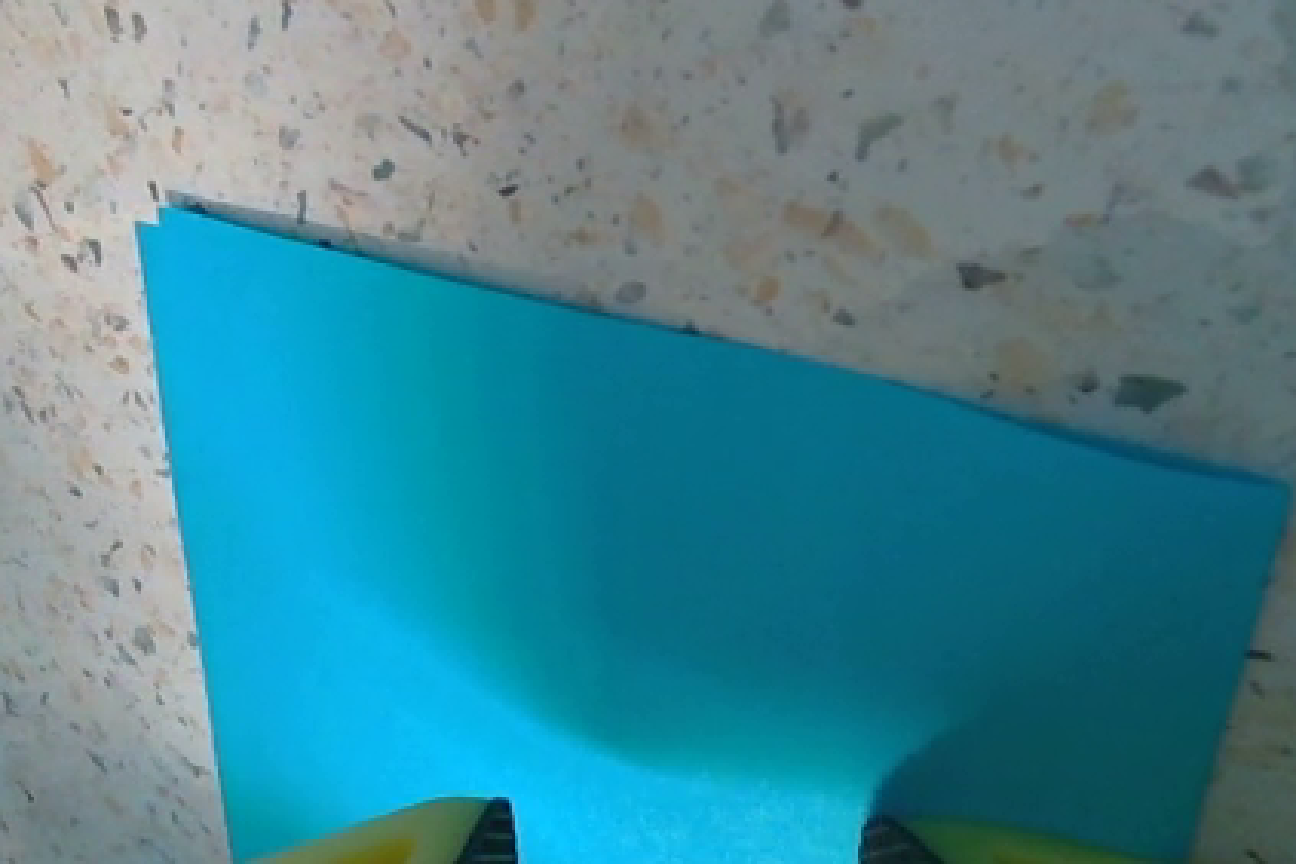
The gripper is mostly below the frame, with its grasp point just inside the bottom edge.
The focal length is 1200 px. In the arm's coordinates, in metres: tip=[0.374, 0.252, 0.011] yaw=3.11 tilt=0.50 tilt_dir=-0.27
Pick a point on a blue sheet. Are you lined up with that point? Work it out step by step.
Blue sheet: at (681, 595)
Going straight down, the gripper lands at: (736, 819)
Offset right in the picture ≈ -0.005 m
Offset up in the picture ≈ 0.020 m
Picture right, in the arm's axes = (cos(yaw), sin(yaw)) = (cos(3.11), sin(3.11)) = (-1.000, 0.032)
Picture up, in the arm's axes = (-sin(yaw), cos(yaw)) = (-0.032, -1.000)
Move = offset right × picture right + offset up × picture up = -0.005 × (-1.000, 0.032) + 0.020 × (-0.032, -1.000) = (0.004, -0.020) m
Goal = tip + move = (0.374, 0.252) + (0.004, -0.020) = (0.378, 0.232) m
Distance to move = √(0.004² + (-0.020)²) = 0.02040 m
Lined up (within 0.02 m)? 0.02040 ≥ 0.02, so no
